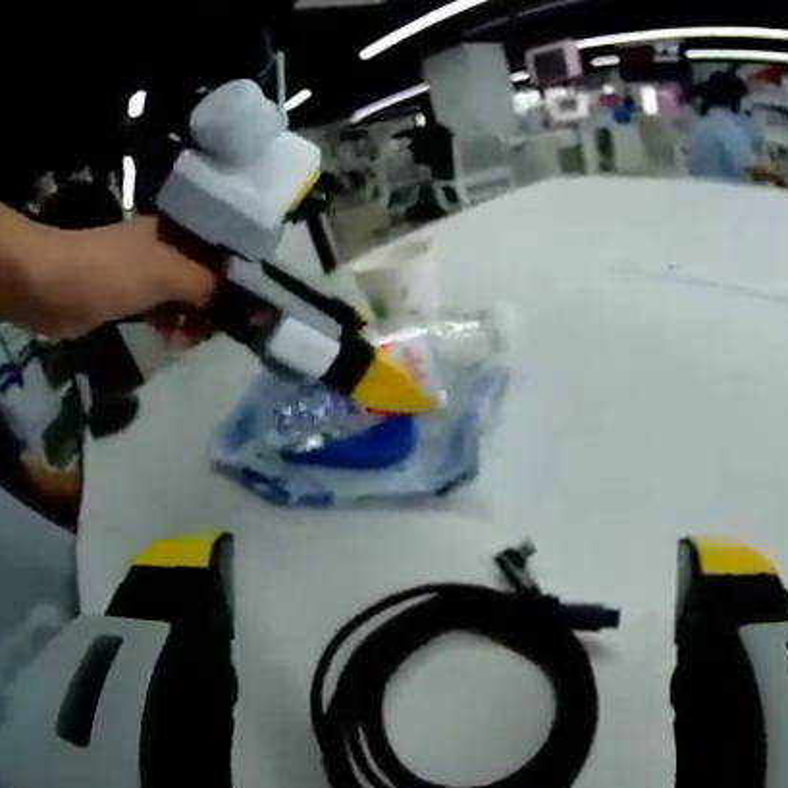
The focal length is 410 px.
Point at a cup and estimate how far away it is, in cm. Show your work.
Pixel: (397, 278)
Edges: (363, 292), (436, 272)
Span in pixels = √((436 − 363)² + (292 − 272)²) = 76 px
True span ≈ 6.0 cm
Depth = focal length × true span / span in pixels = 410 × 6.0 / 76 = 32.4 cm
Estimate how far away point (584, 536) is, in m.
0.166
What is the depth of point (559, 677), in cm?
11.0
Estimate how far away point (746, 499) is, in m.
0.149
